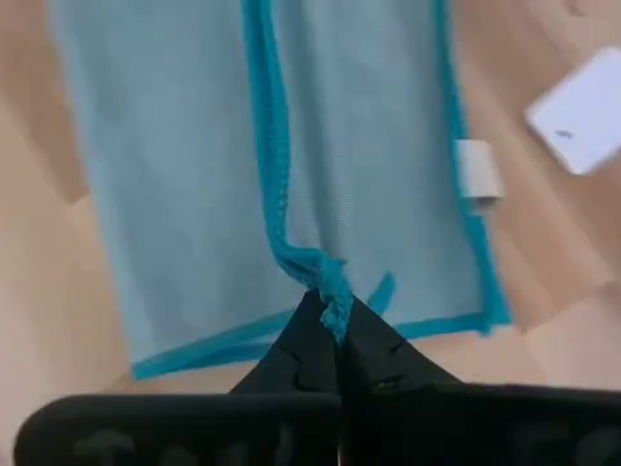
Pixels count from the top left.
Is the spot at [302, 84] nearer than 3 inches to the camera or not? No.
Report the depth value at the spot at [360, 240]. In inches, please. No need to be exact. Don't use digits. Seven inches.
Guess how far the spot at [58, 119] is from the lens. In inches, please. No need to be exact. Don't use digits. Seven inches.
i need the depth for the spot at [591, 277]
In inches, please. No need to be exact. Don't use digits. Seven inches.
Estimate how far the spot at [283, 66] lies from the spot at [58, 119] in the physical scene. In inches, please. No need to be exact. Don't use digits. Four inches.
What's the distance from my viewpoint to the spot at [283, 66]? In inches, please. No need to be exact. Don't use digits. Seven inches.
